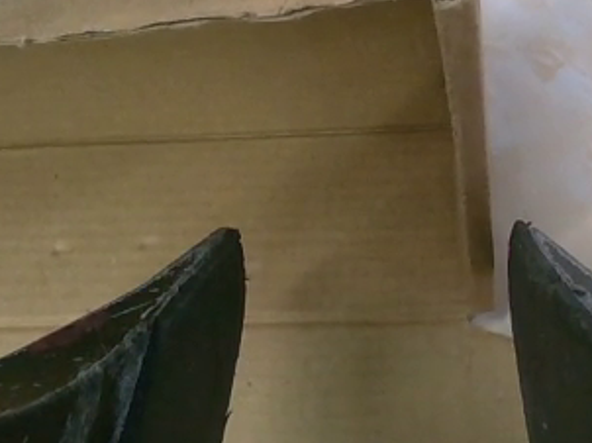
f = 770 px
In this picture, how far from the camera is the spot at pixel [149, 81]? 18.1 cm
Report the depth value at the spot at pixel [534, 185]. 18.1 cm
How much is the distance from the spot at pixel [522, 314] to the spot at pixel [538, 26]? 9.4 cm
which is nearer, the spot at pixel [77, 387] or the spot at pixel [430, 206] the spot at pixel [77, 387]
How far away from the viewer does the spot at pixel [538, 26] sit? 19.5 cm
